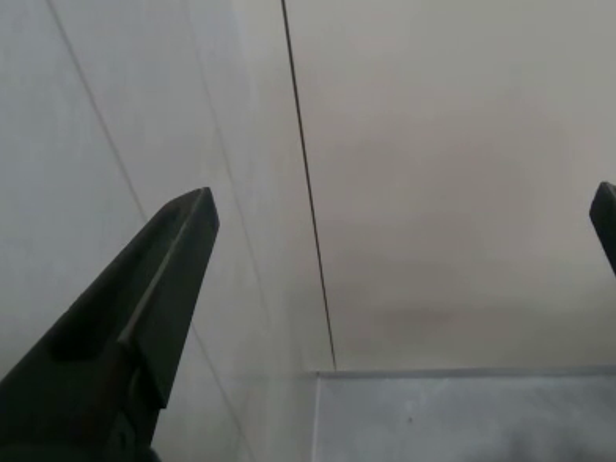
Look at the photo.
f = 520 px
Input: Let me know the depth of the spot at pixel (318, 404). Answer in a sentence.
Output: The spot at pixel (318, 404) sits about 0.717 m away.
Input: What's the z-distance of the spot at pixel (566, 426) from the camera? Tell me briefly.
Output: Approximately 0.667 m.
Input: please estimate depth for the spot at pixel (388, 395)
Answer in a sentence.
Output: I'd estimate 0.716 m.
